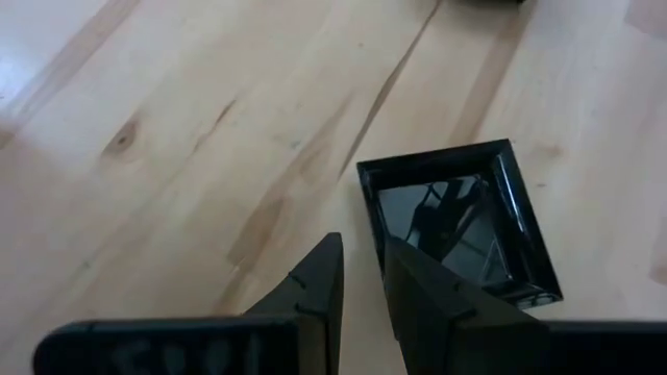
Q: How far from the small square plate at (459, 220) is the spot at (59, 20)? Reply in plain English.
A: Straight-line distance, the spot at (59, 20) to the small square plate at (459, 220): 19.0 cm.
Q: How far away does the small square plate at (459, 220) sit from the point where this was shot? Answer in a sentence.
A: The depth at the small square plate at (459, 220) is 13.4 cm.
Q: Range to the spot at (613, 19)? Answer in a sentence.
A: The estimated depth of the spot at (613, 19) from the camera is 17.2 cm.
Q: For this image, determine the depth of the spot at (149, 59). Answer in a sentence.
A: The spot at (149, 59) has a depth from the camera of 14.4 cm.
Q: Compute the depth of the spot at (367, 229) in camera coordinates. Answer in a sentence.
A: Along the camera's viewing axis, the spot at (367, 229) is 13.3 cm out.
Q: Find the distance between the spot at (509, 248) and the camera. Answer in a sentence.
A: The spot at (509, 248) is at a depth of 13.0 cm.
Q: What's the camera's distance to the spot at (412, 71)? Answer in a sentence.
A: From the lens, the spot at (412, 71) is about 15.4 cm away.
Q: How far into the scene is the spot at (527, 36), counting from the camera? Answer in a sentence.
A: The spot at (527, 36) lies at roughly 16.5 cm from the camera.
